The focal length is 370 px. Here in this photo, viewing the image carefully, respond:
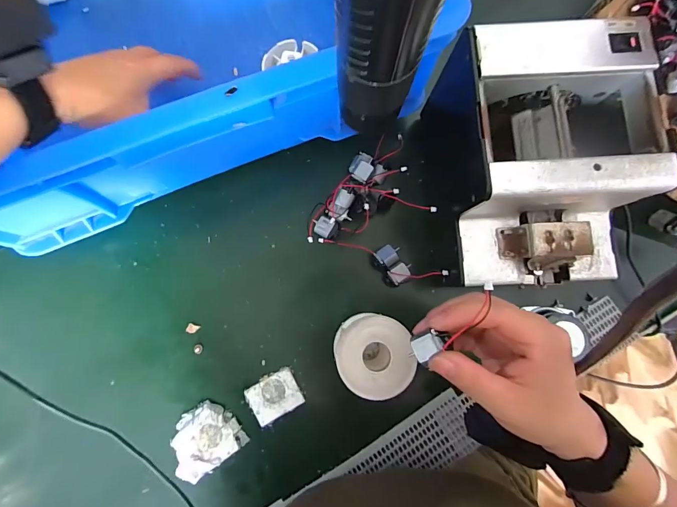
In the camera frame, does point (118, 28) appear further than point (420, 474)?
Yes

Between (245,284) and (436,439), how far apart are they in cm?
22.8

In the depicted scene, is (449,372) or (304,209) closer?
(449,372)

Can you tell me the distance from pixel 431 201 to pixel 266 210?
17.0 centimetres

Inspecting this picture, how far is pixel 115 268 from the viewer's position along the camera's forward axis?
0.366 m

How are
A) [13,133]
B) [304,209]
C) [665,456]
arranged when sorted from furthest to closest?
[665,456]
[304,209]
[13,133]

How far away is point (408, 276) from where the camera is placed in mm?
359

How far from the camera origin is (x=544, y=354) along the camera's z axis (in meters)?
0.215

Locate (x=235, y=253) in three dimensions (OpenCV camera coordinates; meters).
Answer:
(-0.105, -0.001, 0.373)

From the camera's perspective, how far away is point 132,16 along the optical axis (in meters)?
0.403

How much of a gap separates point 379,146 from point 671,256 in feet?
0.997

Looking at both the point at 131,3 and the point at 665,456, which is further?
the point at 665,456

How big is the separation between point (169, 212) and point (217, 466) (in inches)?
9.60

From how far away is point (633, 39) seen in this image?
25.0 cm

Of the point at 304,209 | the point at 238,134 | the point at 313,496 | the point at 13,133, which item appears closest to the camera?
the point at 13,133

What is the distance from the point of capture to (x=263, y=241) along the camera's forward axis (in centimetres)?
37.5

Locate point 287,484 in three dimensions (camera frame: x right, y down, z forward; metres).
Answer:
(-0.047, 0.206, 0.350)

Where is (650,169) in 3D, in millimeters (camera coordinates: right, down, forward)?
(198, -54, 241)

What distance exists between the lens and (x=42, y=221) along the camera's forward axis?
31.6 cm

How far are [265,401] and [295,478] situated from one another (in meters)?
0.071

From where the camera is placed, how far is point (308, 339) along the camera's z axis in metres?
0.369

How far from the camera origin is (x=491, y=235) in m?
0.303

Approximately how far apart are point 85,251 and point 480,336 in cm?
36.6
